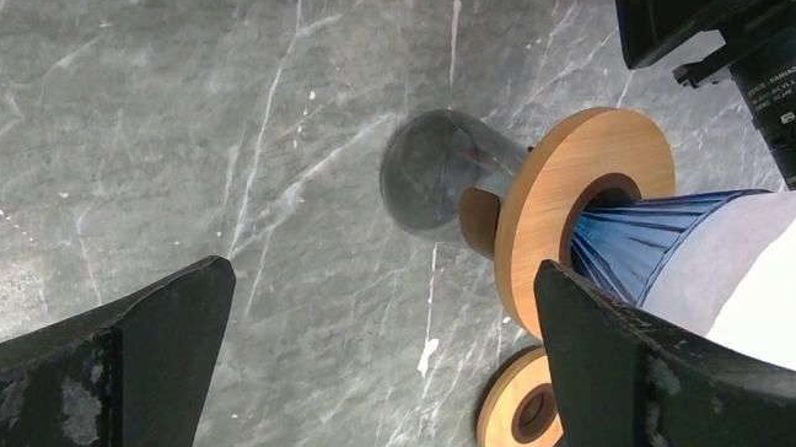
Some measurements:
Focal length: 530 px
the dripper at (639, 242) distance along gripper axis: 0.041 metres
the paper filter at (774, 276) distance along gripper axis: 0.008 metres
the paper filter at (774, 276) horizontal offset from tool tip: 0.123 metres to the right
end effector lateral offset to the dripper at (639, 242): 0.099 metres to the right
